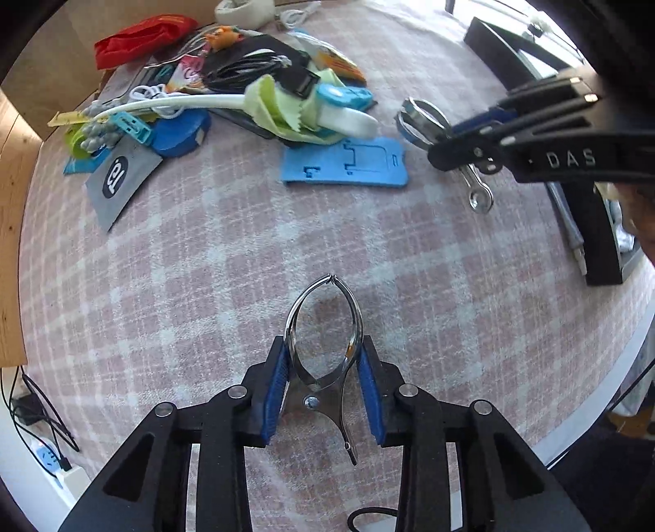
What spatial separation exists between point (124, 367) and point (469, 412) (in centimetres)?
20.3

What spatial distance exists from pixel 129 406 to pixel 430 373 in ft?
0.681

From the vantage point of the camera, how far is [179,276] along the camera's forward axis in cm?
13.9

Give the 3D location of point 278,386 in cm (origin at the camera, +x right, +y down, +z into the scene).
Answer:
(-1.7, 4.1, 8.6)

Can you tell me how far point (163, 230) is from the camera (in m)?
0.142

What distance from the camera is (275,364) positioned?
0.307 feet

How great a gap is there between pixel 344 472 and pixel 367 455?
1.8cm

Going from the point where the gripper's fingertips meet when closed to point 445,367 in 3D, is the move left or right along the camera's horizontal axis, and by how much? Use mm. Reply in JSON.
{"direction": "right", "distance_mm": 70}

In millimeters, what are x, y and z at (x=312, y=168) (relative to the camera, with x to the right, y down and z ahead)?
(-7, -62, 135)

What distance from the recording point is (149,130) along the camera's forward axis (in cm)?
12.6

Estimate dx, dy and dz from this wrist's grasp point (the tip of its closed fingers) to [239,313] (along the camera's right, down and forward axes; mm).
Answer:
(-47, -14, 3)

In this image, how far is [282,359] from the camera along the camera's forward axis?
0.329 feet

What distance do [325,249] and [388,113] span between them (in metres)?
0.106

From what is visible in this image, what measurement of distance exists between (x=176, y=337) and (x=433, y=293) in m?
0.154

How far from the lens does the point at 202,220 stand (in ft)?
0.466

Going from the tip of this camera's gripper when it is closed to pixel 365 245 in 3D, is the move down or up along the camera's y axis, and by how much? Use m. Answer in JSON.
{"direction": "up", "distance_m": 0.051}

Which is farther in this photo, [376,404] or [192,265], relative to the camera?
[192,265]

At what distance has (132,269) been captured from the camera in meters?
0.140

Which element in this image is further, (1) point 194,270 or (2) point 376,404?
(1) point 194,270

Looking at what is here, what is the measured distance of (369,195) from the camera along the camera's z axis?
138 millimetres

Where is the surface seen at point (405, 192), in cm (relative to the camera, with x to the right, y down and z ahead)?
(4.8, -4.9, 13.7)

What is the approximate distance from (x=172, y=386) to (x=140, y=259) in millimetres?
88

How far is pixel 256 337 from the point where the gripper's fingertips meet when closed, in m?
0.037

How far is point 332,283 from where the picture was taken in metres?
0.130

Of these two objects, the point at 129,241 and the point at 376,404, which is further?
the point at 129,241
